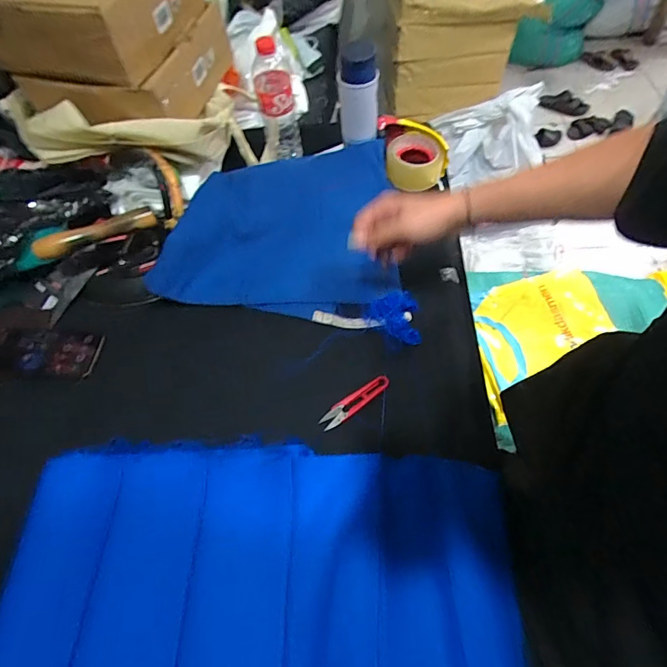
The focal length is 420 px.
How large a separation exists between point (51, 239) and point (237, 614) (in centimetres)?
55.6

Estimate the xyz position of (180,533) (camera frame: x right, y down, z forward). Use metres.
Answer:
(-0.176, 0.230, 0.485)

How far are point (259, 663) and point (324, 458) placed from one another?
21.7 cm

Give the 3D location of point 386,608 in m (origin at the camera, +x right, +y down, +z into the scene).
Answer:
(0.056, 0.289, 0.444)

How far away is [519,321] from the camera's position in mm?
929

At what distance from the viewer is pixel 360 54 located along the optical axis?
1451 millimetres

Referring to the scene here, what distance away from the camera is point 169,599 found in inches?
18.47

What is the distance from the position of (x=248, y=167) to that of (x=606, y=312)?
793 millimetres

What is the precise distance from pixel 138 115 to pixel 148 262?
23.7 cm

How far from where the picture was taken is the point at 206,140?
690mm

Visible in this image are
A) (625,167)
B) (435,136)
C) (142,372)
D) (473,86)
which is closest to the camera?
(625,167)

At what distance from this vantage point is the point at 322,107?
1.000m

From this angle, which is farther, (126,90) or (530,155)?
(530,155)

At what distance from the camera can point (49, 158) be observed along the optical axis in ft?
2.183

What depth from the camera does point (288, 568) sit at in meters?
0.464

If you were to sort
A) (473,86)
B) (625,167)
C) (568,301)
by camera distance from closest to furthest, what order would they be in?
1. (625,167)
2. (568,301)
3. (473,86)

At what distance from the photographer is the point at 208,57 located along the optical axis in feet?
2.447

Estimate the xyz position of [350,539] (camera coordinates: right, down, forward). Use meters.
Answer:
(0.018, 0.226, 0.464)

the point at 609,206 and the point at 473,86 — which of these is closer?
the point at 609,206

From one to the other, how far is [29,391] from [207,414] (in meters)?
0.266

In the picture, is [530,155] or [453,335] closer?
[453,335]

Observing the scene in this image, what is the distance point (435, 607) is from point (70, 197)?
79.4 cm

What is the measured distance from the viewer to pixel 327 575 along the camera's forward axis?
0.457 metres
